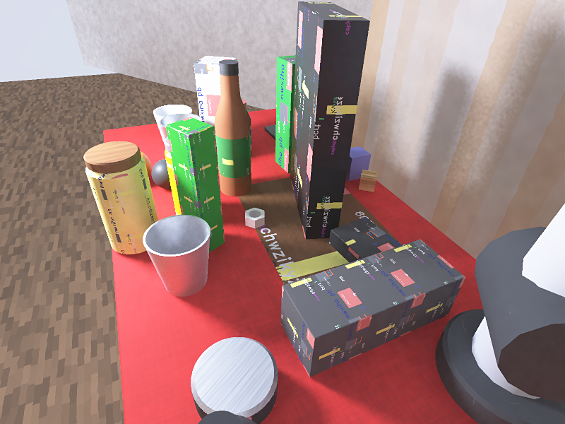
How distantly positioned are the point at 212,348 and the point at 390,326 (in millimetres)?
197

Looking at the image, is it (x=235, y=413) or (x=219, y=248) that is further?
(x=219, y=248)

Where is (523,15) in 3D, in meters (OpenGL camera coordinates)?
(0.447, 0.364, -0.648)

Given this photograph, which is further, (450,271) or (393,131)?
(393,131)

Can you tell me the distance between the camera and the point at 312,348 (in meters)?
0.346

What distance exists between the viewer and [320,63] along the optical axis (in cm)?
40.4

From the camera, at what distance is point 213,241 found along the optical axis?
526mm

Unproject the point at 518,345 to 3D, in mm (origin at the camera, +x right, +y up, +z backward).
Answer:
(184, -104, -273)

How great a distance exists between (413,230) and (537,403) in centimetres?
30.0

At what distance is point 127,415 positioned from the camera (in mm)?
341

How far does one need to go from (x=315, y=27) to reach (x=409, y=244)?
29.2 cm

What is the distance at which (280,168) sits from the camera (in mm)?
749

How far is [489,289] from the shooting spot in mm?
326

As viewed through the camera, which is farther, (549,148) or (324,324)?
(549,148)

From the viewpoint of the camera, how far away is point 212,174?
468 mm

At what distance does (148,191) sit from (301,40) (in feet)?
1.027

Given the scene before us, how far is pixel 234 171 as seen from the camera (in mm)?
624

